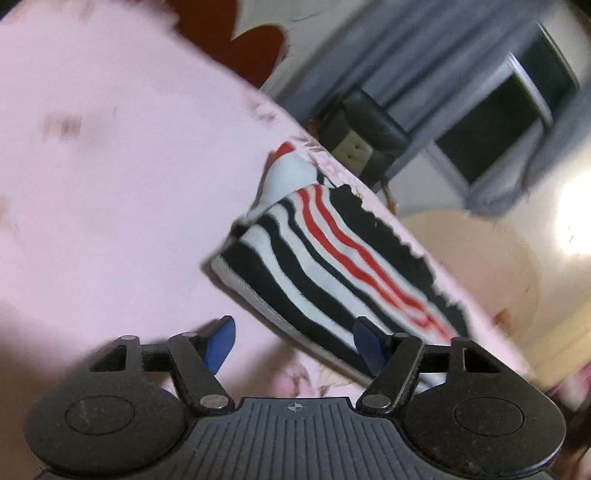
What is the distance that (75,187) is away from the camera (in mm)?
132

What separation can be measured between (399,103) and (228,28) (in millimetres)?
1085

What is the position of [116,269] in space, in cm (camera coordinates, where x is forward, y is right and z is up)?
(12.9, -9.8, -0.7)

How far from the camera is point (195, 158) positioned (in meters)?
0.220

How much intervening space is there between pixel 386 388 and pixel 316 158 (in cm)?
39.0

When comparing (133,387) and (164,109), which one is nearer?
(133,387)

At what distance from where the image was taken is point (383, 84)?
49.00 inches

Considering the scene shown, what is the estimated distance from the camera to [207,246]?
18.1 cm

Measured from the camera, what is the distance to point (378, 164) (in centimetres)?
136.5

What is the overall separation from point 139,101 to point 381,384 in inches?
11.60

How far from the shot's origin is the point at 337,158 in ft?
4.313

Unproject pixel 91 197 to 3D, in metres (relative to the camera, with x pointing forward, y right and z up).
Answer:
(0.138, -0.129, 0.038)

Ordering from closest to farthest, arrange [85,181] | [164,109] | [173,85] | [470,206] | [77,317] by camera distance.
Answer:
1. [77,317]
2. [85,181]
3. [164,109]
4. [173,85]
5. [470,206]

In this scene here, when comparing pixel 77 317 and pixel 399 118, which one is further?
pixel 399 118

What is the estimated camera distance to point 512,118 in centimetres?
123.7

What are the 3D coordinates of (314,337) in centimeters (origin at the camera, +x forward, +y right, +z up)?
(17.5, 1.2, -5.2)

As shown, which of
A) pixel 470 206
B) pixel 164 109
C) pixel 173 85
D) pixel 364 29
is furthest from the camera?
pixel 470 206

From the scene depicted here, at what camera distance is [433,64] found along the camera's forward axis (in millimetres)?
1104

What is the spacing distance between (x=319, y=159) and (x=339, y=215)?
14.7cm

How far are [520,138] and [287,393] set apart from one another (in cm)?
211.0

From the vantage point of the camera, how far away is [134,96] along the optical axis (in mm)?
208

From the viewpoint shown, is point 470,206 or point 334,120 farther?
point 470,206

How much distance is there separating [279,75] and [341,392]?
5.376ft
